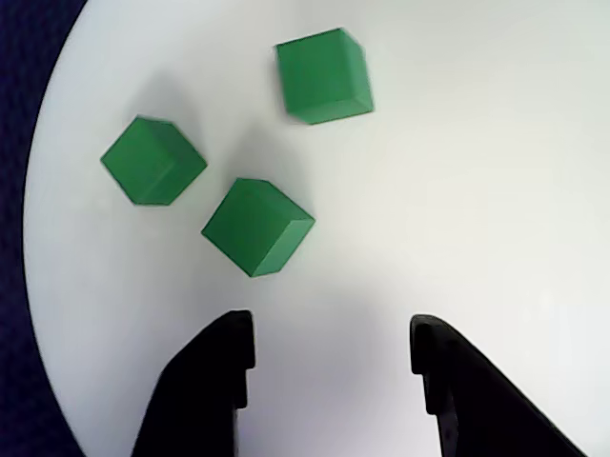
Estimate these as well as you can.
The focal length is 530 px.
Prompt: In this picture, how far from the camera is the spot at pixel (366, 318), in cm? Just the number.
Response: 16.4

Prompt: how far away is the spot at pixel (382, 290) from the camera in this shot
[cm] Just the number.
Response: 16.3

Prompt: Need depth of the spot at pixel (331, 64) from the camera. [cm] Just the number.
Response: 13.9

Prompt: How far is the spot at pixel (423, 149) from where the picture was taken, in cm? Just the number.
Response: 16.0

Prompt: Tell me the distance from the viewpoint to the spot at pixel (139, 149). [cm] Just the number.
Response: 15.1

